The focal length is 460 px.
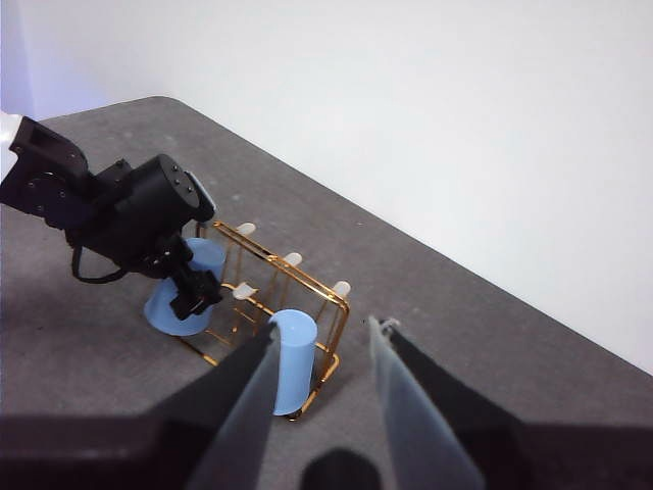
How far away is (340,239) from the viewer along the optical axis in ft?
2.917

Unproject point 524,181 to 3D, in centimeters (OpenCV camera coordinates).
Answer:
(32.9, -10.8, 79.8)

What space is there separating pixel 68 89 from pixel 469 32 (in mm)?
1107

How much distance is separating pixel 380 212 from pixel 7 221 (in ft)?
2.157

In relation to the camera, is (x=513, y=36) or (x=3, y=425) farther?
(x=513, y=36)

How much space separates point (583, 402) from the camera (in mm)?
734

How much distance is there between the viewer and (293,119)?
0.984 m

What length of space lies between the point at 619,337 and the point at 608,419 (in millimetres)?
175

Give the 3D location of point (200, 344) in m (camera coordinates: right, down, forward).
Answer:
(-0.185, 0.139, 0.635)

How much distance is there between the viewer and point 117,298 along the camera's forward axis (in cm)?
65.5

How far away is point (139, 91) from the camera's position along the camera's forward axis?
3.816ft

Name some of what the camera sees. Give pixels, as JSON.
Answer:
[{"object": "rack", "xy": [297, 270]}]

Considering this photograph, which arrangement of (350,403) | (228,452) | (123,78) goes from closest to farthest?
(228,452)
(350,403)
(123,78)

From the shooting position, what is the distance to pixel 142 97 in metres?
1.168

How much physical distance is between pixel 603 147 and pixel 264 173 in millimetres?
631

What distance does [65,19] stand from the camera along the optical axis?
1.178m

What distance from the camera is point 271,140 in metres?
1.037

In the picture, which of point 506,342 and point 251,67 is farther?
point 251,67
